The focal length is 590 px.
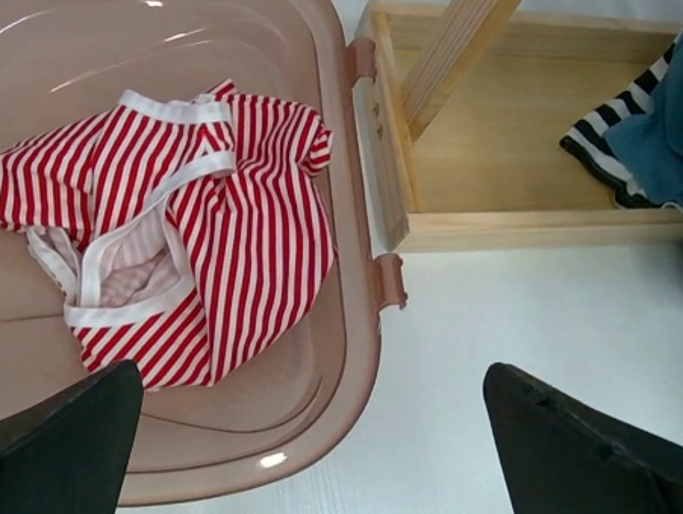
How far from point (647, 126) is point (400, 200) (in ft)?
0.985

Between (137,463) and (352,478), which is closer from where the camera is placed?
(137,463)

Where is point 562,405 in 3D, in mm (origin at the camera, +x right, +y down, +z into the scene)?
(40, 27, 107)

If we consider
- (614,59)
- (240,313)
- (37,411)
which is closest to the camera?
(37,411)

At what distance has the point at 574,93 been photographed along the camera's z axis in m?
0.654

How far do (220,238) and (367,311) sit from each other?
0.356 ft

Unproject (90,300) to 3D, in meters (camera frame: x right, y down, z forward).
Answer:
(-0.172, 0.030, 0.397)

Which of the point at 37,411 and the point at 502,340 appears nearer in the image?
the point at 37,411

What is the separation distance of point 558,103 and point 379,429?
1.313ft

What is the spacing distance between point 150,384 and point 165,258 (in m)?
0.089

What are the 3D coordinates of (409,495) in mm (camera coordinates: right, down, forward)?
(54, 188, 455)

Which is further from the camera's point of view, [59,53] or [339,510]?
[59,53]

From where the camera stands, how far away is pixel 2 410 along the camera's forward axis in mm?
393

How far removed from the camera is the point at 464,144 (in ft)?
1.937

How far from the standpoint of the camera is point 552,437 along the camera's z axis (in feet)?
0.349

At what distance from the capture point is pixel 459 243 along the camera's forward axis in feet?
1.733

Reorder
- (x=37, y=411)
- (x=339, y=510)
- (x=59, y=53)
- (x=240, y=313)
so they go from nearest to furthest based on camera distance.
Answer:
(x=37, y=411) → (x=240, y=313) → (x=339, y=510) → (x=59, y=53)

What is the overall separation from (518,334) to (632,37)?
1.196ft

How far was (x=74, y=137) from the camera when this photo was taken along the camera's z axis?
1.364 feet

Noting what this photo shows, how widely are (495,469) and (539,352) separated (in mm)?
114

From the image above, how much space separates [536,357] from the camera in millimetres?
528

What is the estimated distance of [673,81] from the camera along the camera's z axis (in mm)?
604

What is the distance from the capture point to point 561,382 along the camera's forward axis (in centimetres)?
52.5
